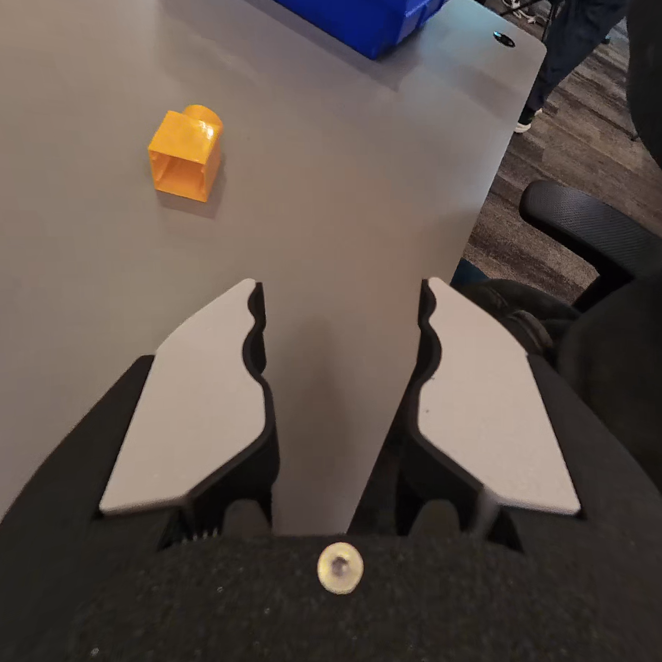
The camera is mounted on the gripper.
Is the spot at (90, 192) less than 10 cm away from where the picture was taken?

no

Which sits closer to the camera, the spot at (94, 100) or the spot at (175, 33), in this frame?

spot at (94, 100)

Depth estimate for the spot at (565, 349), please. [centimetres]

29.6

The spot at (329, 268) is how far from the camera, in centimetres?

24.1

